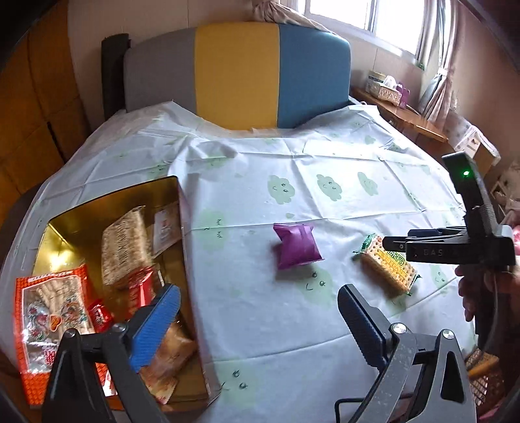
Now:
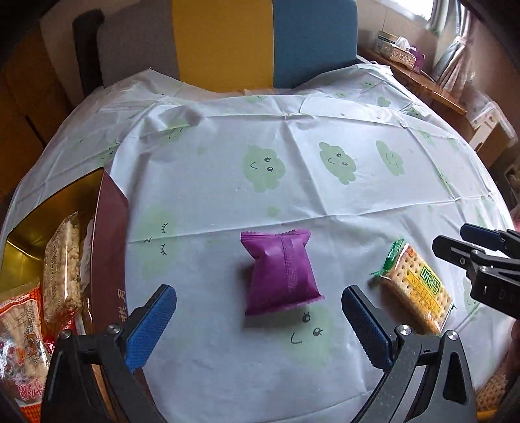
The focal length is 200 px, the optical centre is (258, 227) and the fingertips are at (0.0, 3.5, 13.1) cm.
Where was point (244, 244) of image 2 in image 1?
[275, 230]
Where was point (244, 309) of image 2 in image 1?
[276, 269]
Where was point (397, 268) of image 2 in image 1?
[370, 248]
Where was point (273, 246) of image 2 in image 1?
[294, 229]
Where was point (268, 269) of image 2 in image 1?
[292, 240]
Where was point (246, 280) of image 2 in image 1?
[277, 252]
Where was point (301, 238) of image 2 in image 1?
[309, 227]
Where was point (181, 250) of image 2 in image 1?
[232, 235]
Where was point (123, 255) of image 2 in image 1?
[189, 236]
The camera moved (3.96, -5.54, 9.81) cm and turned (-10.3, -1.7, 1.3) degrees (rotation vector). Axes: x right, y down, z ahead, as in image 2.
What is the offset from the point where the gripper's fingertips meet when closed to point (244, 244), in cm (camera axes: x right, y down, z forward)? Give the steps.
In image 1: (275, 230)
Lens distortion: small
With the camera's turn undone = (275, 230) rotated by (10.3, 1.7, -1.3) degrees = (281, 193)
Disparity in y = 193 - 244 = -51 px
Pixels from centre = 193 - 227 = -34 px
Depth = (focal length * move down - pixels from centre * move ahead) / disparity = (200 * (-5.54) - (-34) * 9.81) / (-51) = (-1108 - (-333.54)) / (-51) = -774.46 / (-51) = 15.2 cm
Right of the camera = (x - centre x) * depth / focal length = (244 - 258) * 15.2 / 200 = -1.1 cm
Down from the camera = (y - centre y) * depth / focal length = (244 - 227) * 15.2 / 200 = 1.3 cm
Offset = (right, down, depth) - fingertips = (-1.1, 1.3, 15.2) - (0.0, 3.5, 13.1) = (-1.1, -2.2, 2.1) cm
Between the fingers? no
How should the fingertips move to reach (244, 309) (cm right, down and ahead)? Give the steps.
In image 1: (276, 269)
Lens distortion: small
With the camera's turn undone = (276, 269) rotated by (10.3, 1.7, -1.3) degrees = (282, 232)
Disparity in y = 232 - 309 = -77 px
Pixels from centre = 232 - 227 = 5 px
Depth = (focal length * move down - pixels from centre * move ahead) / disparity = (200 * (-5.54) - 5 * 9.81) / (-77) = (-1108 - 49.05) / (-77) = -1157.05 / (-77) = 15.0 cm
Right of the camera ~ -1.1 cm
Down from the camera ~ 6.6 cm
Offset = (right, down, depth) - fingertips = (-1.1, 6.6, 15.0) - (0.0, 3.5, 13.1) = (-1.1, 3.1, 1.9) cm
Between the fingers? no
